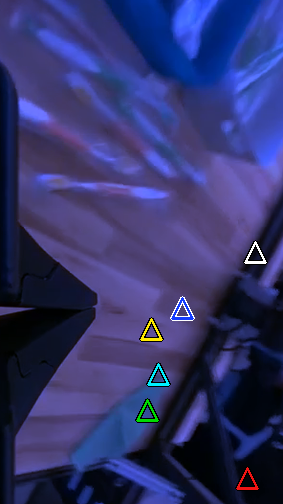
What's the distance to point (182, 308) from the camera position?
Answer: 546 mm
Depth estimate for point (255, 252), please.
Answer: 643 mm
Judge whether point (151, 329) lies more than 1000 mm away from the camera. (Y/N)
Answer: N
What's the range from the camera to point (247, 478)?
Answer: 1450 mm
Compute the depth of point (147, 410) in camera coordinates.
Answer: 568 mm
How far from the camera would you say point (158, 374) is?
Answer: 566 mm
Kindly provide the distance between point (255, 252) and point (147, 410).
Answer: 379 mm
